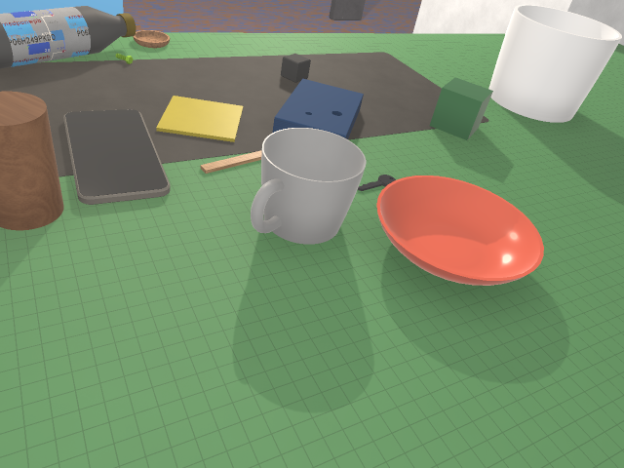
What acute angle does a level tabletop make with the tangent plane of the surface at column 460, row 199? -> 47 deg.
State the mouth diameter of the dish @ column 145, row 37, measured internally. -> 4.5 centimetres.
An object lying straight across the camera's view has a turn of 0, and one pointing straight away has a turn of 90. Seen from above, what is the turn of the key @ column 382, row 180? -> 44 deg.
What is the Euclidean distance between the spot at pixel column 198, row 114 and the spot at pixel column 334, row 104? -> 16.2 centimetres.
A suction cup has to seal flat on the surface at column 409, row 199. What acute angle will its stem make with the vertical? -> 43 deg.
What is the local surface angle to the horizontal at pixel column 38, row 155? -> 90 deg.
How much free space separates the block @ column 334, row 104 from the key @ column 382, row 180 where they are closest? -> 5.6 centimetres.
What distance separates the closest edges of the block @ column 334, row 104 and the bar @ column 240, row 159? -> 2.8 centimetres.
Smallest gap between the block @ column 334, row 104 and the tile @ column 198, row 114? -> 3.9 centimetres.
